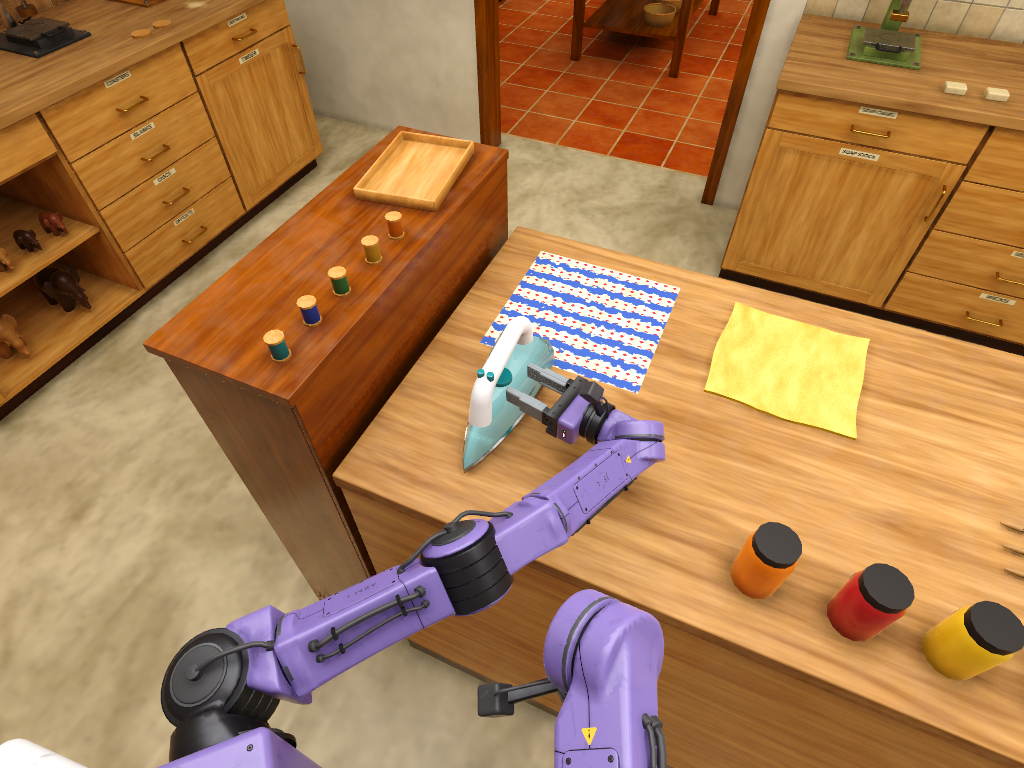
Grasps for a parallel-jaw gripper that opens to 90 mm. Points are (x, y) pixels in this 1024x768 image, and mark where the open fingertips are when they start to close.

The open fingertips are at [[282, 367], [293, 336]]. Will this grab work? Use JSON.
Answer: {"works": true}

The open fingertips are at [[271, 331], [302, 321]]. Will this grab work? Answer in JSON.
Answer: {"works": false, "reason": "misses"}

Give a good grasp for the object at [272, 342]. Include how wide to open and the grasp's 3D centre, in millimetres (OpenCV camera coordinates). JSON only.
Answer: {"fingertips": [[263, 357], [295, 345]], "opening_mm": 48, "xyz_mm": [-348, -49, 909]}

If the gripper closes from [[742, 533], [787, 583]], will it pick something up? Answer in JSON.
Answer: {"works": true}

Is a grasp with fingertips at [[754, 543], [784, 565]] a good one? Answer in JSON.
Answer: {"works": false, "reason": "too_narrow"}

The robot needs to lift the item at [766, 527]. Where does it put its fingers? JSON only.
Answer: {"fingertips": [[740, 533], [799, 575]]}

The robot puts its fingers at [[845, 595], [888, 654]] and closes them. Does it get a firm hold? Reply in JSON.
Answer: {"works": false, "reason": "slips"}

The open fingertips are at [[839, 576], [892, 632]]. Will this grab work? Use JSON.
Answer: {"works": true}

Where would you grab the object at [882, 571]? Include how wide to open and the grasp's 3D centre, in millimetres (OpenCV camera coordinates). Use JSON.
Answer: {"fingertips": [[846, 568], [906, 625]], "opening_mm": 88, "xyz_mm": [466, 272, 777]}

